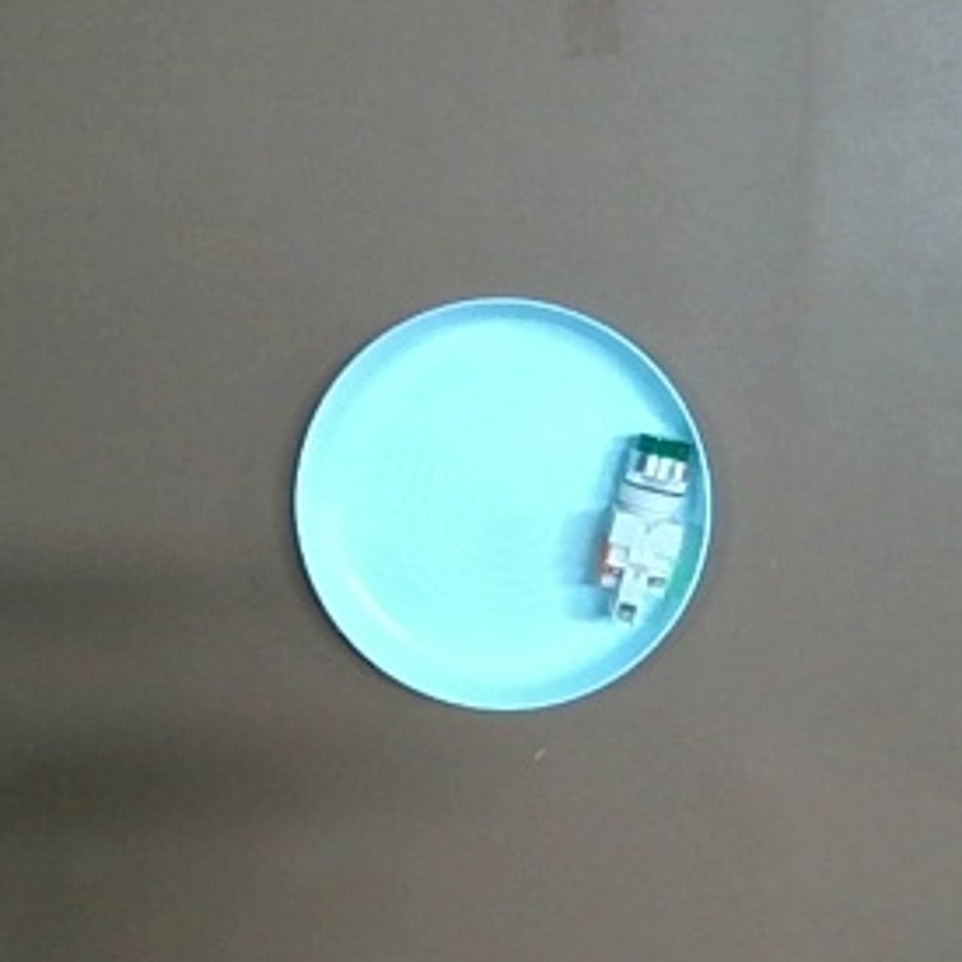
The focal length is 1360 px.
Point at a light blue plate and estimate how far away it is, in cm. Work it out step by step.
Location: (470, 435)
Endpoints: (295, 503), (711, 503)
Size in the image = 711 - 295 = 416 px
Real size ~ 18.7 cm
Distance from the camera = focal length * real size / size in the image = 1360 * 18.7 / 416 = 61.1 cm
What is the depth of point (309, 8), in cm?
58.6
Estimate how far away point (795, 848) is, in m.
0.643
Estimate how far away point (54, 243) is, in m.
0.606
